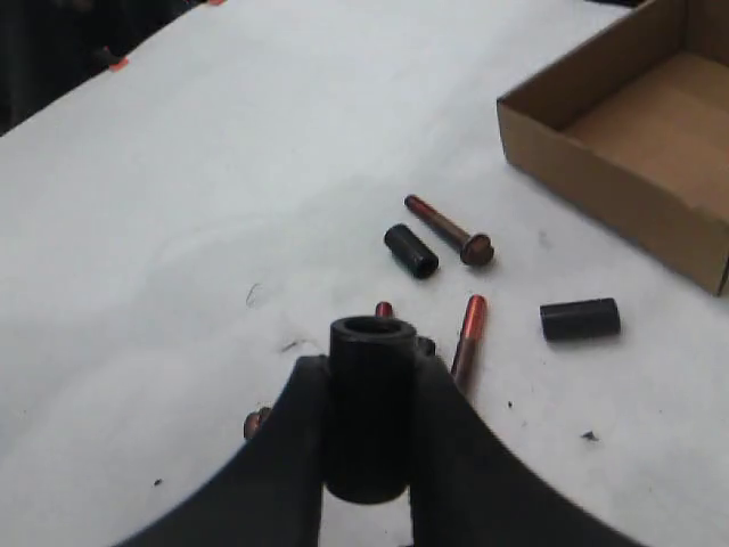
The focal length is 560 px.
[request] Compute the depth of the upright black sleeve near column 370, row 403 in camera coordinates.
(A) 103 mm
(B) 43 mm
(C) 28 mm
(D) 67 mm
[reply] A
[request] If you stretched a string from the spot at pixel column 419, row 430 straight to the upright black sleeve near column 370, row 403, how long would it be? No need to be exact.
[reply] 15 mm
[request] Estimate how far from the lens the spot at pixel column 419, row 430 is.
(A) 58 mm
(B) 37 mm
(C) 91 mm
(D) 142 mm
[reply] C
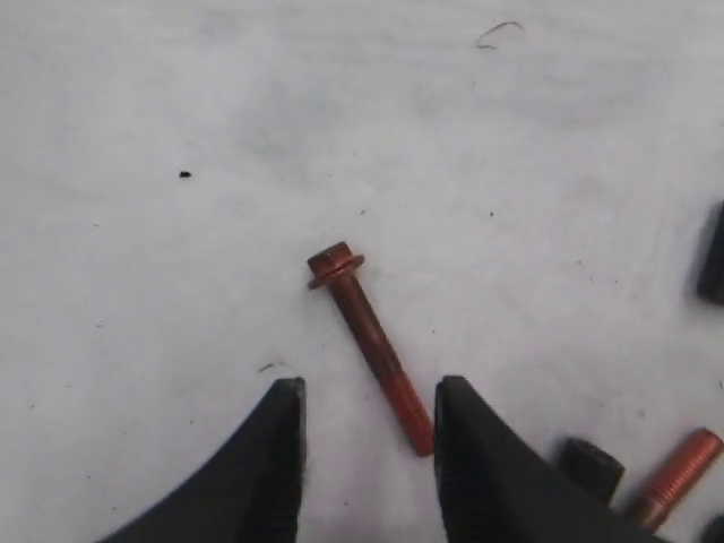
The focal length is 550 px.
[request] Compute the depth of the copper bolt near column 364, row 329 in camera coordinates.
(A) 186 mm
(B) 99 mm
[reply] A
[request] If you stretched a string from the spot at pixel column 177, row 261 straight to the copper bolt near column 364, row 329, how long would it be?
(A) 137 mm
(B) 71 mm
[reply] B
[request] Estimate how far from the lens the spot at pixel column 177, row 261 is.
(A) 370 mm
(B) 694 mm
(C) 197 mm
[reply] C
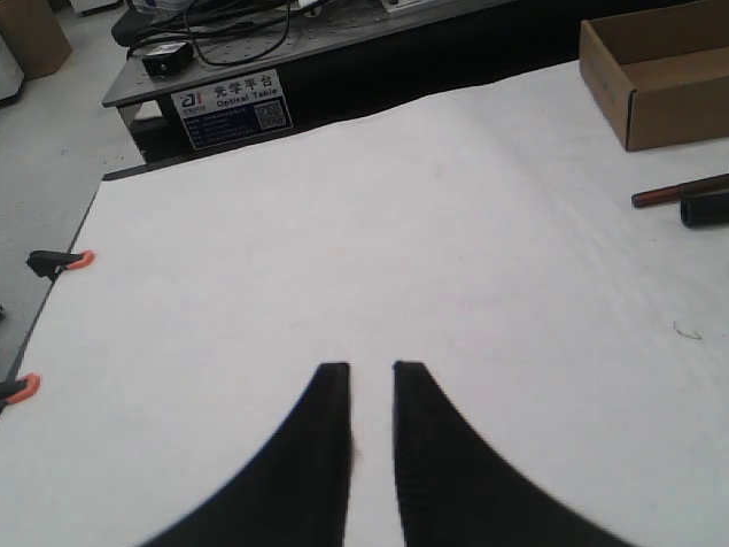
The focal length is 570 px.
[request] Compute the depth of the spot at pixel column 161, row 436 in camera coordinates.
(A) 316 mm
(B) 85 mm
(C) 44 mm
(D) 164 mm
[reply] A
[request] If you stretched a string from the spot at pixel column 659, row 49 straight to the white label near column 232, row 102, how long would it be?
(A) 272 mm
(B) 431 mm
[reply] B
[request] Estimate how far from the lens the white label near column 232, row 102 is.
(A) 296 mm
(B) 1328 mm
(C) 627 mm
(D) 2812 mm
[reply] C
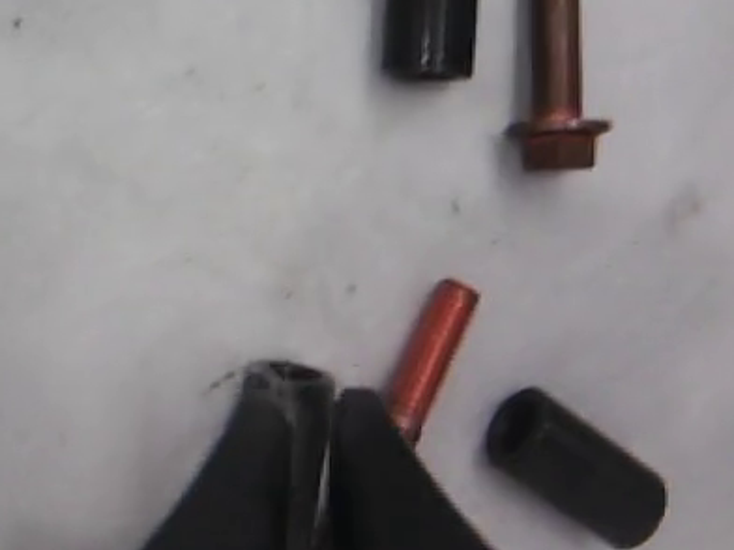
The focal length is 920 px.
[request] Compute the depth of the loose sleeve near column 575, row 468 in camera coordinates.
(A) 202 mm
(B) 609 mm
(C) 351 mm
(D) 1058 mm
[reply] A
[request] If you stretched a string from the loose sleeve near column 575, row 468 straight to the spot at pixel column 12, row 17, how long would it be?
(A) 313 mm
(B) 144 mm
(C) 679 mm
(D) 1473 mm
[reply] B
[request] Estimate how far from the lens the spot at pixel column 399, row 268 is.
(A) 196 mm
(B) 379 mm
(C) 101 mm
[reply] A
